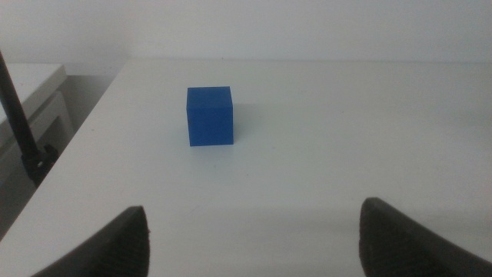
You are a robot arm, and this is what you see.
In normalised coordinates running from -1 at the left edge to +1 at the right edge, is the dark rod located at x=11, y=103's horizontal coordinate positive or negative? negative
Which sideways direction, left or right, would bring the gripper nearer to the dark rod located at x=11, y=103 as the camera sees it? left
